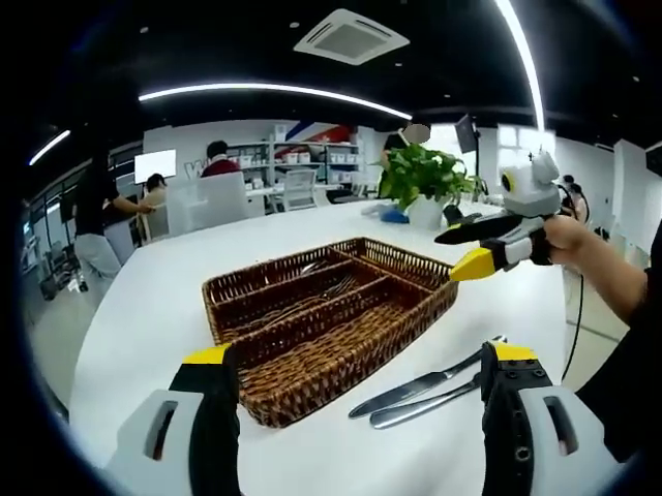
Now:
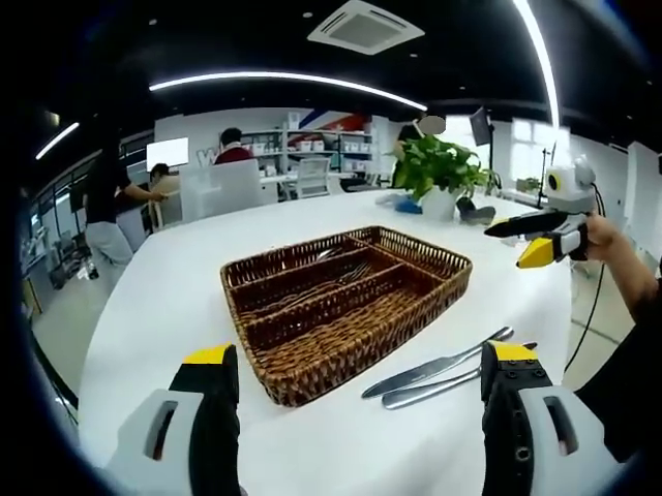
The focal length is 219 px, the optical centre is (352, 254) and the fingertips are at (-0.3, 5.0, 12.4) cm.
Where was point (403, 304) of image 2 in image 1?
[390, 317]
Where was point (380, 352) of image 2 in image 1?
[366, 370]
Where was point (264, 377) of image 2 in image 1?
[244, 399]
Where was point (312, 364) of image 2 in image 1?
[293, 385]
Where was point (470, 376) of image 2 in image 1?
[464, 389]
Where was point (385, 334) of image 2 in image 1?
[370, 351]
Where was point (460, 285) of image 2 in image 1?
[449, 296]
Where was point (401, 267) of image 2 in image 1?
[387, 279]
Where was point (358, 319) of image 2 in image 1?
[343, 335]
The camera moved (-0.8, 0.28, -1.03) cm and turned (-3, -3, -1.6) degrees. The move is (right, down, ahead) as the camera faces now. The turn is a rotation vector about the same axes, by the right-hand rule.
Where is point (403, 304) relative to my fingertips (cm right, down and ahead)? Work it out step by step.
In image 1: (390, 317)
Lens distortion: small
Without the rotation = (390, 317) rotated by (3, 3, 1.6) degrees = (400, 307)
Disparity in x = 400 − 403 = -3 px, too small to triangulate
Depth ≈ 30.5 cm
Right of the camera ≈ 7.5 cm
Down from the camera ≈ 7.2 cm
Offset = (right, down, depth) − fingertips = (7.5, 7.2, 30.5) − (-0.3, 5.0, 12.4) = (7.8, 2.2, 18.1) cm
Between the fingers? no
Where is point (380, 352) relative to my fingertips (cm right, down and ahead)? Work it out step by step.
In image 1: (366, 370)
Lens distortion: small
Without the rotation = (366, 370) rotated by (3, 3, 1.6) degrees = (374, 357)
Disparity in x = 374 − 380 = -6 px, too small to triangulate
Depth ≈ 21.6 cm
Right of the camera ≈ 3.0 cm
Down from the camera ≈ 10.5 cm
Offset = (right, down, depth) − fingertips = (3.0, 10.5, 21.6) − (-0.3, 5.0, 12.4) = (3.3, 5.5, 9.2) cm
Between the fingers? no
